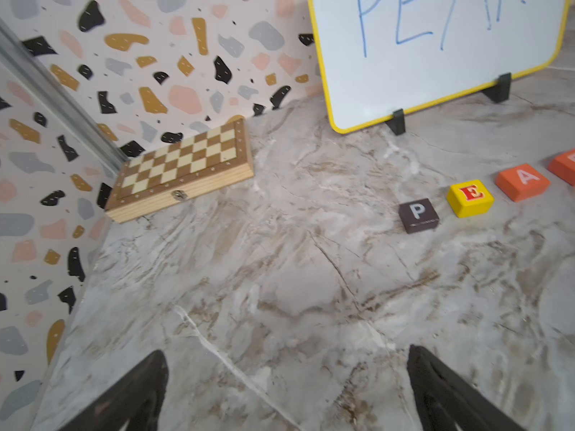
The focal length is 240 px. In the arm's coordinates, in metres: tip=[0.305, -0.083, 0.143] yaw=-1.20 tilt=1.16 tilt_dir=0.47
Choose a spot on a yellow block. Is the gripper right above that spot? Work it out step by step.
Yellow block: pixel (469, 198)
Where the gripper would land: (327, 397)
Gap right in the image ≈ 0.161 m
Gap up in the image ≈ 0.152 m
Image right, in the arm's axes = (cos(yaw), sin(yaw)) = (cos(-1.20), sin(-1.20)) = (0.362, -0.932)
Image up, in the arm's axes = (-sin(yaw), cos(yaw)) = (0.932, 0.362)
Move = gap right × image right + gap up × image up = 0.161 × (0.362, -0.932) + 0.152 × (0.932, 0.362) = (0.200, -0.095) m
Target = tip + move = (0.305, -0.083) + (0.200, -0.095) = (0.505, -0.178) m
Length of the move = √(0.200² + (-0.095)²) = 0.221 m
Lined up (within 0.02 m)? 0.221 ≥ 0.02, so no
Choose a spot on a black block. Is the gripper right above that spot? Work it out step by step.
Black block: pixel (419, 217)
Where the gripper would land: (327, 397)
Gap right in the image ≈ 0.111 m
Gap up in the image ≈ 0.141 m
Image right, in the arm's axes = (cos(yaw), sin(yaw)) = (cos(-1.20), sin(-1.20)) = (0.362, -0.932)
Image up, in the arm's axes = (-sin(yaw), cos(yaw)) = (0.932, 0.362)
Move = gap right × image right + gap up × image up = 0.111 × (0.362, -0.932) + 0.141 × (0.932, 0.362) = (0.172, -0.052) m
Target = tip + move = (0.305, -0.083) + (0.172, -0.052) = (0.477, -0.135) m
Length of the move = √(0.172² + (-0.052)²) = 0.180 m
Lined up (within 0.02 m)? 0.180 ≥ 0.02, so no
